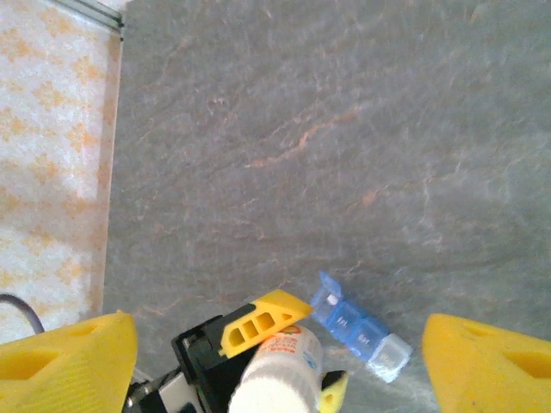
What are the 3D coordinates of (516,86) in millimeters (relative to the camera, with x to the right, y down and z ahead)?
(214, -106, 301)

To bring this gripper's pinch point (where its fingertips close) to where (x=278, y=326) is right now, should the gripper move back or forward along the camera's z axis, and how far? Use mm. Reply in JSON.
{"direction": "forward", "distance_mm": 120}

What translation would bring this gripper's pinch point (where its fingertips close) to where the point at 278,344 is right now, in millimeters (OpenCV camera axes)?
(-1, 46, 99)

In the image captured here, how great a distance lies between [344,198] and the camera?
39.3 centimetres

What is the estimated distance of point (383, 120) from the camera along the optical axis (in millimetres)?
369

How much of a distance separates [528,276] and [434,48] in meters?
0.24

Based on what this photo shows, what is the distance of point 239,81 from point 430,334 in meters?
0.47

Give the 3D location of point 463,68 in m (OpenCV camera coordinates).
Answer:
(0.180, -0.132, 0.325)

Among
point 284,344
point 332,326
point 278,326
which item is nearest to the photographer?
point 284,344

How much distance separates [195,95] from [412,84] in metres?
0.34

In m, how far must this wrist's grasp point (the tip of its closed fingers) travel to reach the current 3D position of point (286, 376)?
0.09

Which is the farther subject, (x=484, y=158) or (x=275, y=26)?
(x=275, y=26)

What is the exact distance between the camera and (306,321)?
42.1cm

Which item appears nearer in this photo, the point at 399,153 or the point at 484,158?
the point at 484,158

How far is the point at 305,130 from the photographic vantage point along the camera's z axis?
1.396ft

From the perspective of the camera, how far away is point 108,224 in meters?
0.69

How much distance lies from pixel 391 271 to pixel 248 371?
0.23 metres

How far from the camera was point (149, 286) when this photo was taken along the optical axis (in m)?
0.60

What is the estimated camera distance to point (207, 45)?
0.53 m

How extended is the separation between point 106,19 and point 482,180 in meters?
0.77

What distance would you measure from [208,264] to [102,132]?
0.44 metres

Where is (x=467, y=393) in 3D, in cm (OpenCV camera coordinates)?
(4.2, 4.2, 7.4)

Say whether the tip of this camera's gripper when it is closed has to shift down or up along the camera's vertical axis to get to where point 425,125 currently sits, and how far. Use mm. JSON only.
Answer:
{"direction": "up", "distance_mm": 116}

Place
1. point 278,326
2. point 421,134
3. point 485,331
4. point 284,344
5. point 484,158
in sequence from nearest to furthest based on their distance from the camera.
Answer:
point 485,331, point 284,344, point 278,326, point 484,158, point 421,134

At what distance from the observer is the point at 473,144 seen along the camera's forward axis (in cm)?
31.9

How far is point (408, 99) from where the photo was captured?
1.162 feet

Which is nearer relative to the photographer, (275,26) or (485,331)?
(485,331)
